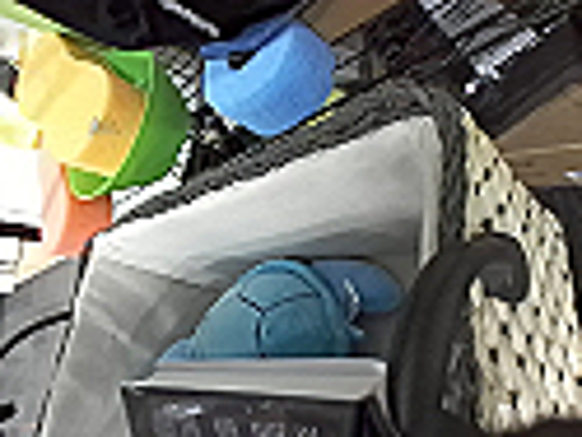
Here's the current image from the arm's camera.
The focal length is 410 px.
Of pixel (90,104) and pixel (2,304), the one in front from the camera's view is pixel (90,104).
Of pixel (90,206) and pixel (533,25), the one in front from the camera's view is pixel (533,25).
Of pixel (258,25) and pixel (165,151), the one in front from the camera's view is pixel (258,25).
Of pixel (277,99) and the cardboard box seen at (579,127), the one in front from the camera's view is pixel (277,99).
The estimated distance from the cardboard box seen at (579,127) to pixel (277,99) is 12.8in.
The direct distance between pixel (2,304) and pixel (90,206) works out to 110.5in.
A string stretched from pixel (533,25) to pixel (258,25) would measure 10.7in.
